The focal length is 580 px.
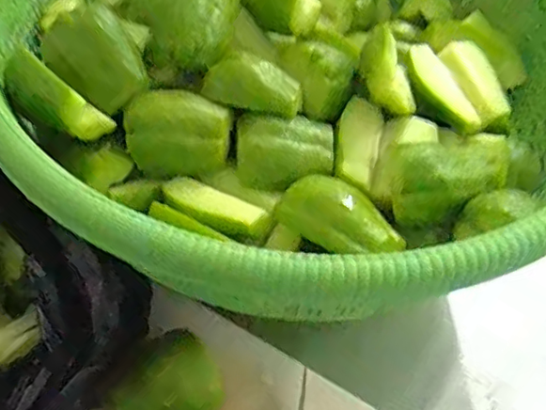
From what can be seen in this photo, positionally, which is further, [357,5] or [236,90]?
[357,5]

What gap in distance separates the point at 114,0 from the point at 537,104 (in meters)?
0.385

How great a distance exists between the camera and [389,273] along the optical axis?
0.287 m

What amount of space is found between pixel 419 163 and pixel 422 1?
0.840ft

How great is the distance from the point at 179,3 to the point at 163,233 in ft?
0.599

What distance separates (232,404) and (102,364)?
0.121 meters

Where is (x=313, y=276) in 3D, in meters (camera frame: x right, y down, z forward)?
(0.020, 0.036, 0.286)

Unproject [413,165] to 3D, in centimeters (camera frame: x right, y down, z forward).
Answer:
(8.9, -2.5, 36.4)

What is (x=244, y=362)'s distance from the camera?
0.482m

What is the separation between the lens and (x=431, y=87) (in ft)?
1.397

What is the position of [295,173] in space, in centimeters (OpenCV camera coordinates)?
(1.5, -2.1, 38.8)

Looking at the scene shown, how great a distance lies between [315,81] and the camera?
0.413 metres

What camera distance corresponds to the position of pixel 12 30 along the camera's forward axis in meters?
0.454

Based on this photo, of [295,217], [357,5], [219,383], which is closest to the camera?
[295,217]

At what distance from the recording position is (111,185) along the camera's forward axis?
0.390 metres

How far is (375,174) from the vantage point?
40.0 cm

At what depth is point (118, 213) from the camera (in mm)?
302

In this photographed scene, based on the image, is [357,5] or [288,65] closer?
[288,65]

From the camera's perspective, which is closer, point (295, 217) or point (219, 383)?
point (295, 217)

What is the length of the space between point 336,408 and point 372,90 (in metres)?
0.252

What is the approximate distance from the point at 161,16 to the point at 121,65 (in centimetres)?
4.7

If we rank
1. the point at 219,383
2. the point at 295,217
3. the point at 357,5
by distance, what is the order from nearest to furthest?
1. the point at 295,217
2. the point at 219,383
3. the point at 357,5

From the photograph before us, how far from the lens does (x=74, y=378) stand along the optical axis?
0.388 meters
